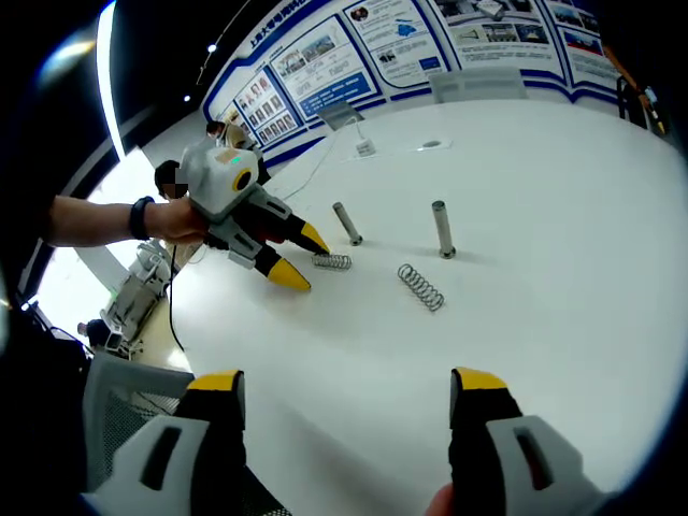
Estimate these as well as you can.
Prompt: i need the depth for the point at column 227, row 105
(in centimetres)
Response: 275.5 centimetres

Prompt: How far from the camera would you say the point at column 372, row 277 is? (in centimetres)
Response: 23.0 centimetres

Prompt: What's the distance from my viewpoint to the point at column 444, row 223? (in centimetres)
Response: 17.9 centimetres

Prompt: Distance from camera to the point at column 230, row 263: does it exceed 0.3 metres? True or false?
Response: true

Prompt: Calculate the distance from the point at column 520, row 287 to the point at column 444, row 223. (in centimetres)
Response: 8.7 centimetres

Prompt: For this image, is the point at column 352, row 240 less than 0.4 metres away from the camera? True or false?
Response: true

